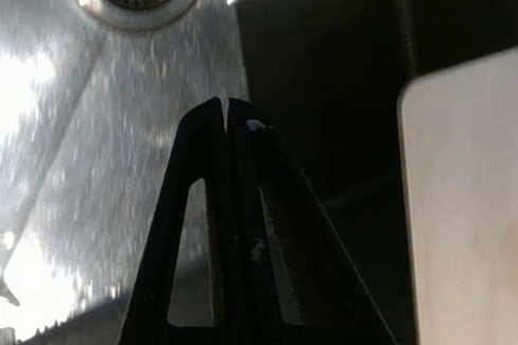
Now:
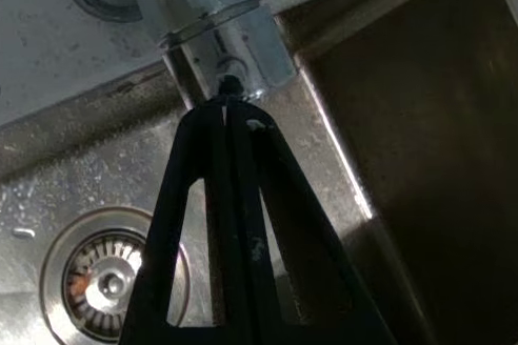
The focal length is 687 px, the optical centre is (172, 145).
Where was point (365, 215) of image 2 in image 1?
out of view
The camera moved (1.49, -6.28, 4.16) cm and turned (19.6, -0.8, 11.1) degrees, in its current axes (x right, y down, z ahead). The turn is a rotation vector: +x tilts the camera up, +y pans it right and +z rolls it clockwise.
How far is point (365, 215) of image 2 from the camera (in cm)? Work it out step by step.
Match in image 1: out of view, so can't triangulate
Depth ≈ 57.8 cm
